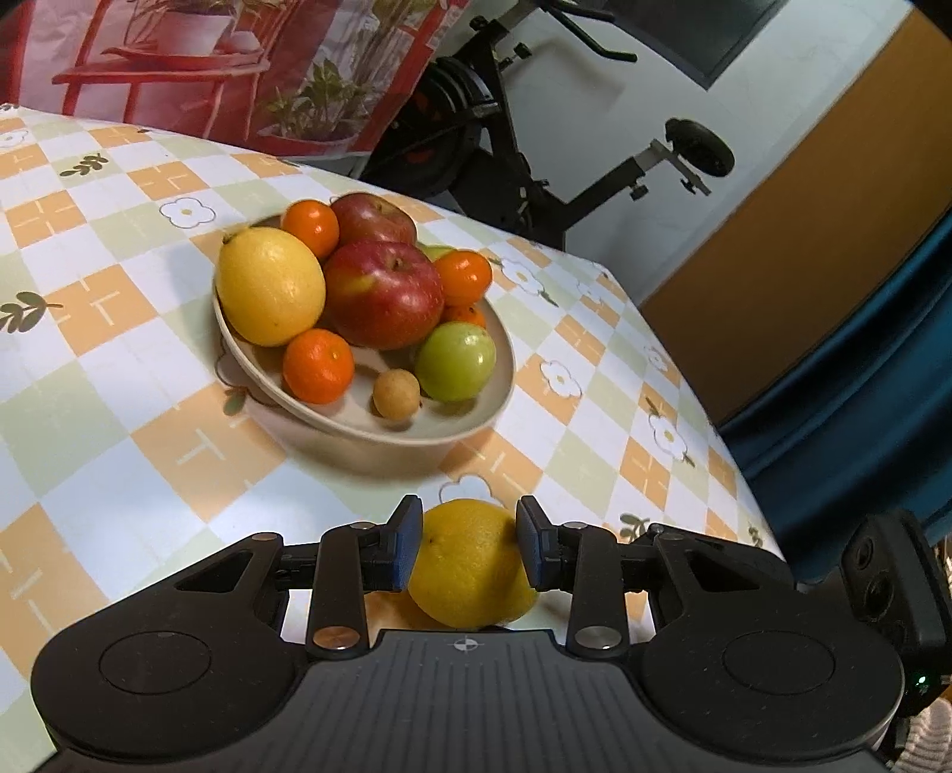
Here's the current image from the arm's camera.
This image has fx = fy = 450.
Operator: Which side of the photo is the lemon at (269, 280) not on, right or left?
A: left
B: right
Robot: B
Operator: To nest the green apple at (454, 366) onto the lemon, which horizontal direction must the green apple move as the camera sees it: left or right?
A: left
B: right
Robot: A
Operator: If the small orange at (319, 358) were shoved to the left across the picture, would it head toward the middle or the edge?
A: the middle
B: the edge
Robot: B
